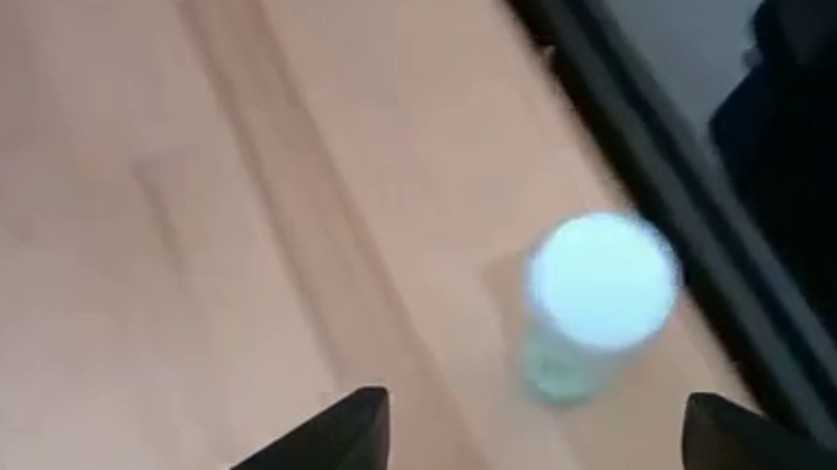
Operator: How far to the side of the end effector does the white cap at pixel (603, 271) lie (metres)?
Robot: right: 0.014 metres
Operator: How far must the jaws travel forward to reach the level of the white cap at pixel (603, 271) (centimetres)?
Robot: 3.1 centimetres
